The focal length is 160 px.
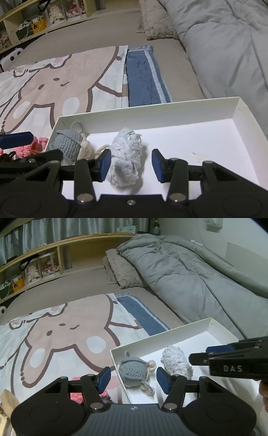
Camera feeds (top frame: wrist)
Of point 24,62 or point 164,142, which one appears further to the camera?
point 24,62

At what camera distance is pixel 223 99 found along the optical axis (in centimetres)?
23.0

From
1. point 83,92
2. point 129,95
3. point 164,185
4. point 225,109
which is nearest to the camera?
point 164,185

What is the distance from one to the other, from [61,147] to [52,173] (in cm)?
14.6

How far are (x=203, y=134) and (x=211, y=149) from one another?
29 millimetres

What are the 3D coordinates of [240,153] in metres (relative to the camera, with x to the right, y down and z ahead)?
(0.171, 0.069, 0.204)

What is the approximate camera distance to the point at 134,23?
738 millimetres

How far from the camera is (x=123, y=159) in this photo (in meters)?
0.186

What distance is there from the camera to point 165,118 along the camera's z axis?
251mm

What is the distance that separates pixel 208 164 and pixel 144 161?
15.1 cm

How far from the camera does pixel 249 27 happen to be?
0.934 feet

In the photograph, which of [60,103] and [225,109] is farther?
[60,103]

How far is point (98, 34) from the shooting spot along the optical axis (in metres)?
0.692

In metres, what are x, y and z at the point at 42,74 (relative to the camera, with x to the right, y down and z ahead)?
(-0.312, -0.119, 0.467)

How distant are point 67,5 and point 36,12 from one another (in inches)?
14.52

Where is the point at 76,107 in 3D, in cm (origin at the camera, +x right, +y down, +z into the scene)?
(-12.6, -0.4, 33.0)

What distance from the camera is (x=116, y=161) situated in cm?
18.4

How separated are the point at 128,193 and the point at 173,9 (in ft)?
1.810

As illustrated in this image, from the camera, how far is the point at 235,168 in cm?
18.9

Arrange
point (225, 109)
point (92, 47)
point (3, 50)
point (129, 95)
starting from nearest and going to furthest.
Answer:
point (225, 109) → point (129, 95) → point (92, 47) → point (3, 50)

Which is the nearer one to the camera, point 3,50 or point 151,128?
point 151,128

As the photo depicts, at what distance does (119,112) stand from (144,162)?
0.276 ft

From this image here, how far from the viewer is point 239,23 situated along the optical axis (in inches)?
12.54
